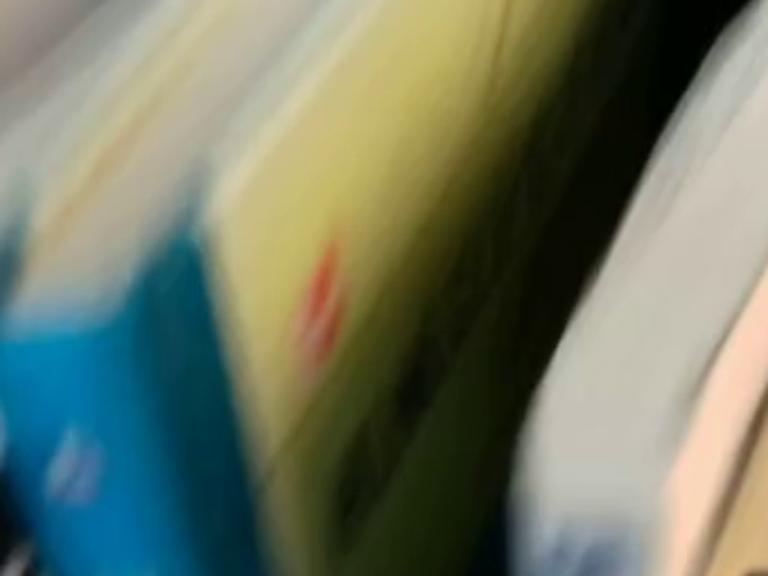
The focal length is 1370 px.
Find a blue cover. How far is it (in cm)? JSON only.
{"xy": [125, 446], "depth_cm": 15.0}
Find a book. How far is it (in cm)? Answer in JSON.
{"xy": [642, 412], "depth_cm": 14.1}
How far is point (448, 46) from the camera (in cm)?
20.6
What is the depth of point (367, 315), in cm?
19.4
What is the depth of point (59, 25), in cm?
26.9
